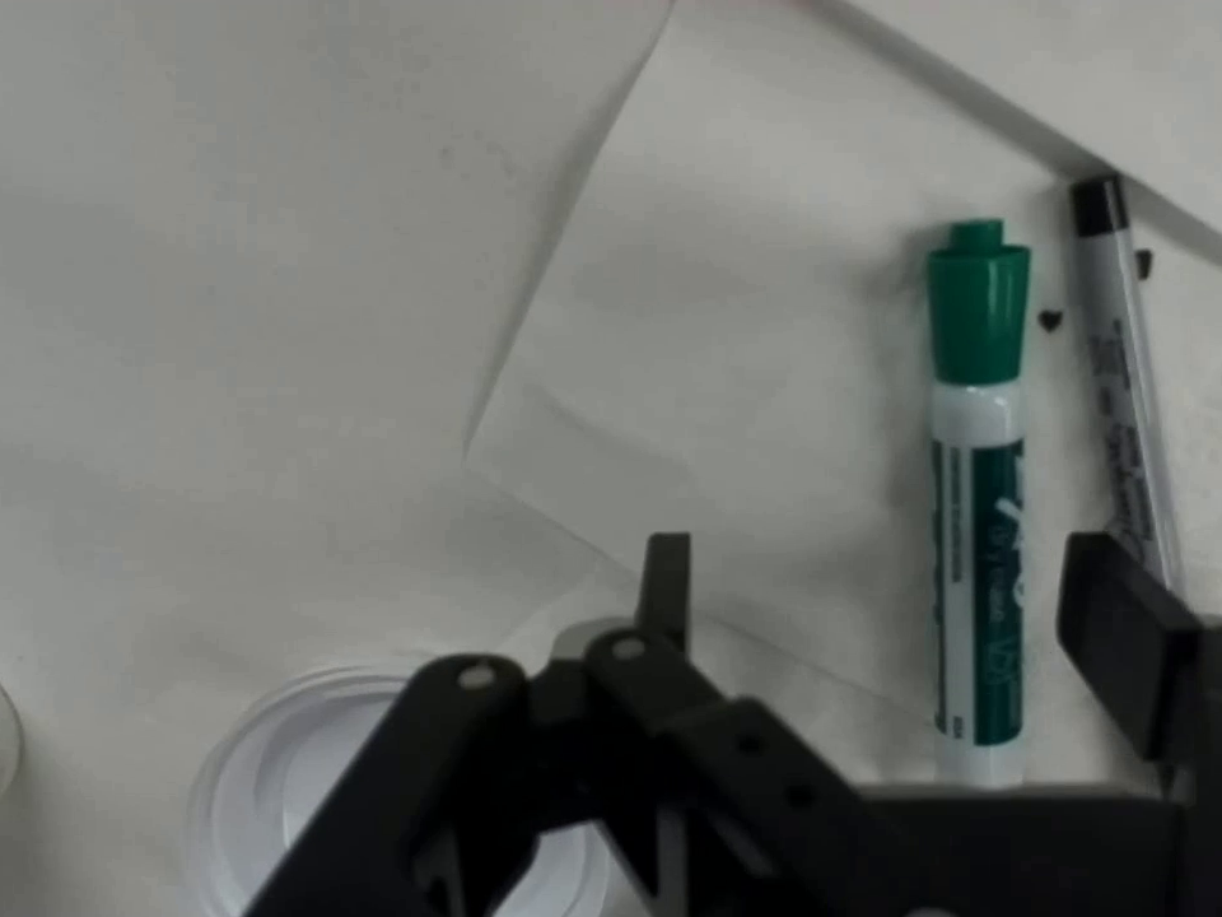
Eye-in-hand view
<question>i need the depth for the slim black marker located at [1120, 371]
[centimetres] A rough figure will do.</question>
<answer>18</answer>
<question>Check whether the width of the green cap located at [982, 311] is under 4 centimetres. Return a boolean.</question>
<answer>true</answer>
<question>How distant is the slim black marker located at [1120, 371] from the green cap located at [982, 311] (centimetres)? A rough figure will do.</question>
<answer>3</answer>
